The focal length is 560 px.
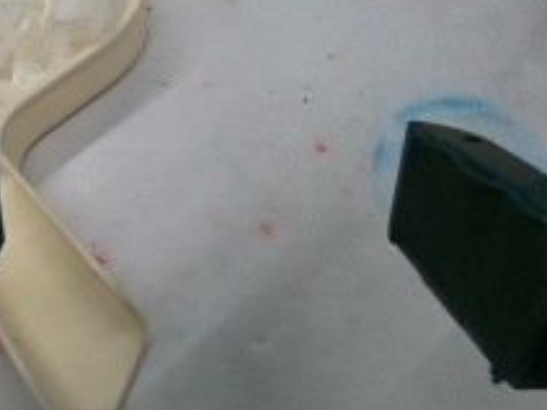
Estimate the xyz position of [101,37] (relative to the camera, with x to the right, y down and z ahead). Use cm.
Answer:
(-5.1, -5.0, 16.0)

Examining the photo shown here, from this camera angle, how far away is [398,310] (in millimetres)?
139

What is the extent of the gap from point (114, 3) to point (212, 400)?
0.11m

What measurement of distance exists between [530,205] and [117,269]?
0.10 meters

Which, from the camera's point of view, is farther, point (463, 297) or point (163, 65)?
point (163, 65)

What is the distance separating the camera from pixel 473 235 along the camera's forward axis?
92 millimetres

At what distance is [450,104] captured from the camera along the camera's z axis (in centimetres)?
16.8

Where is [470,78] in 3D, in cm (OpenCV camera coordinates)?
(5.5, -3.6, 17.2)

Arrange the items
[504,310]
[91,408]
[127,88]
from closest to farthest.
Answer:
[504,310] → [91,408] → [127,88]

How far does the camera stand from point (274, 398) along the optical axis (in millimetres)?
128

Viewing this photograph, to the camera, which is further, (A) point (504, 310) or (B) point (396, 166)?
(B) point (396, 166)

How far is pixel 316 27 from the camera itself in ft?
0.61

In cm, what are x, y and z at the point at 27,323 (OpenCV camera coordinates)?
(-6.3, 3.1, 13.6)

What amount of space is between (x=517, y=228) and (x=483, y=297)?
1.3 centimetres

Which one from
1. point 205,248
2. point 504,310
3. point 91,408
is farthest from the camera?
point 205,248

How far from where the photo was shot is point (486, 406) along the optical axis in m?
0.13

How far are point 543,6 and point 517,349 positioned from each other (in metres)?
0.14

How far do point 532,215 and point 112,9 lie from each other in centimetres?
12.7

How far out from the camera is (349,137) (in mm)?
163

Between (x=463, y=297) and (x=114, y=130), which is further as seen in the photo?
(x=114, y=130)

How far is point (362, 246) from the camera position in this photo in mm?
147

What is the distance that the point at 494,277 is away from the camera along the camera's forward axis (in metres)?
0.09

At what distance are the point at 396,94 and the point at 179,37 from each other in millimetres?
72
